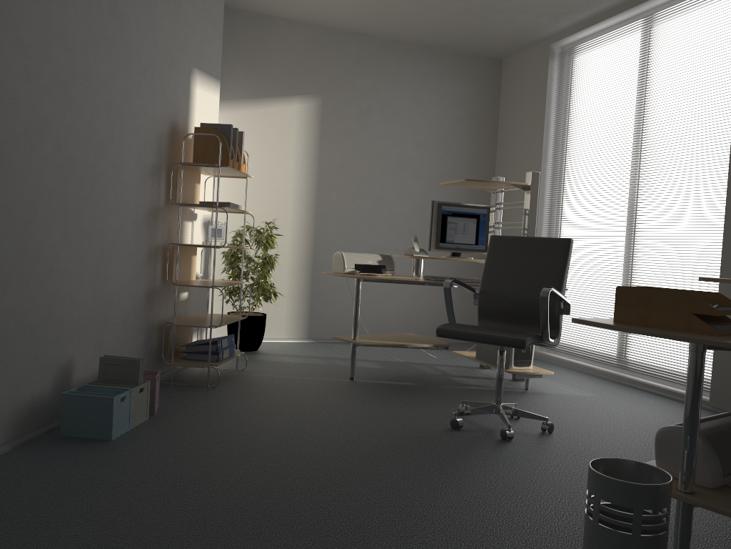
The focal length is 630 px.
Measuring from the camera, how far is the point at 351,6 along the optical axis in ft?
17.8

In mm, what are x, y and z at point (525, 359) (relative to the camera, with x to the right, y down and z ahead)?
(1127, 600, 4453)

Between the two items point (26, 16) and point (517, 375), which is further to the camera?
point (517, 375)

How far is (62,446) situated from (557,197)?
4.73 meters

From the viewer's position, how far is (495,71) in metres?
6.64

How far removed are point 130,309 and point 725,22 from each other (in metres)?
4.28

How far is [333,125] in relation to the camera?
238 inches

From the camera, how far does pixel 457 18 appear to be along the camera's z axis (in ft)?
18.3

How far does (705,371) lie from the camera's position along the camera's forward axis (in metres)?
4.42

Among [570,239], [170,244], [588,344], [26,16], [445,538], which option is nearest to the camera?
[445,538]

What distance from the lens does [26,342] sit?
272 cm

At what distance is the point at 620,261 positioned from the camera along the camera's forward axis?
522 centimetres

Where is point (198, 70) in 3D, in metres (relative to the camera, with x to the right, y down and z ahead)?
(-1.17, -1.43, 4.44)

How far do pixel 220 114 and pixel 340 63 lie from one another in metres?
1.26

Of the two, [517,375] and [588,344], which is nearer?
[517,375]

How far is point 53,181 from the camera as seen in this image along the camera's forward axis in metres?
2.83

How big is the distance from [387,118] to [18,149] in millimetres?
4139

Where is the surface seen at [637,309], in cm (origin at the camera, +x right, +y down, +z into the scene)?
(84, 11, 195)

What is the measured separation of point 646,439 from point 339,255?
7.47 feet

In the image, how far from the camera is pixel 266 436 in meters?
3.01

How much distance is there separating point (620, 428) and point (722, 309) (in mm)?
1917

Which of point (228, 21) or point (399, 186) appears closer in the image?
point (228, 21)

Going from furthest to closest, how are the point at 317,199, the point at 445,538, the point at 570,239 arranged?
the point at 317,199 > the point at 570,239 > the point at 445,538
